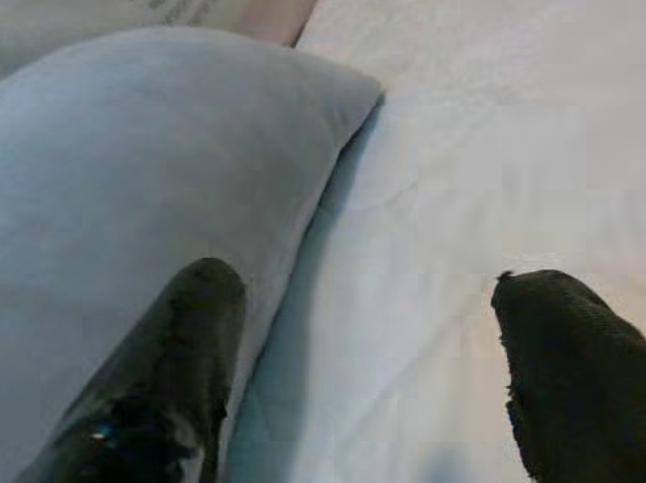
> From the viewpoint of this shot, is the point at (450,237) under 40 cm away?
Yes.
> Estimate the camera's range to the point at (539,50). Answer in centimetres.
27.9 cm.
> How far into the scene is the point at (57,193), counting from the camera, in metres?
0.200 m.
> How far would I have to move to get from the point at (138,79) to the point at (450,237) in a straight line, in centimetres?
16.1 cm.
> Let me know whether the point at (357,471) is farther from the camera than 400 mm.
No.
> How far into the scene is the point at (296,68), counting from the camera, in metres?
0.317 m.
